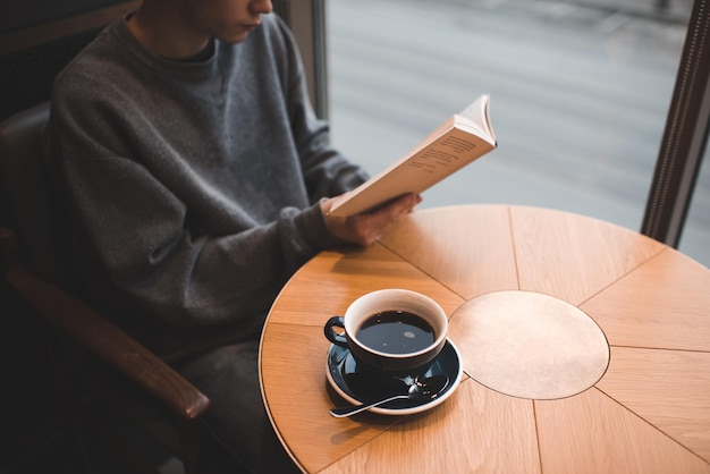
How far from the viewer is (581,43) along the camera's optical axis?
4.09m

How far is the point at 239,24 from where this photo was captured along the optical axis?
1395mm

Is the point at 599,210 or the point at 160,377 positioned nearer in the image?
the point at 160,377

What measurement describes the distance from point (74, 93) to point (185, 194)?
27cm

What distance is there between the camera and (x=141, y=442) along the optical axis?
1954 mm

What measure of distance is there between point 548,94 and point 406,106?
70 cm

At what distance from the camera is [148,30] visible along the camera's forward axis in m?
1.40

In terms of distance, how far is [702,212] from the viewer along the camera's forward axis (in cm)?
273

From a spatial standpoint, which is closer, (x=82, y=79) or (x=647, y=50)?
(x=82, y=79)

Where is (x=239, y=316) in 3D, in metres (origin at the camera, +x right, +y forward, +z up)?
(-0.23, 1.44, -0.16)

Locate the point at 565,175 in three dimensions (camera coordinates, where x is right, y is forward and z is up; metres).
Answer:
(0.88, 3.09, 0.26)

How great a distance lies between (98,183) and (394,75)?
2.72 meters

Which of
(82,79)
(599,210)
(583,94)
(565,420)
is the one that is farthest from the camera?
(583,94)

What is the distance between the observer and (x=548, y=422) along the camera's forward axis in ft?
3.31

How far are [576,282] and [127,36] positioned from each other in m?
0.93

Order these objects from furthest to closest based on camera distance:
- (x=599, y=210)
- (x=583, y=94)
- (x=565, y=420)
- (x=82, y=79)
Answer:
(x=583, y=94), (x=599, y=210), (x=82, y=79), (x=565, y=420)

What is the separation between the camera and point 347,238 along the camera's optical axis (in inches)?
52.7

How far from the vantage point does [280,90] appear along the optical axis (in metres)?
1.67

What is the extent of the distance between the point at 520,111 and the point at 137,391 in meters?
2.53

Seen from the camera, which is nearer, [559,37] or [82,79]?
[82,79]

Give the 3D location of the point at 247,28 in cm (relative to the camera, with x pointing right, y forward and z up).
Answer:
(-21, 142, 40)

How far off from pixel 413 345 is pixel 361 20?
3.76 m

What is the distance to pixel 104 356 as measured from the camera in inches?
49.0
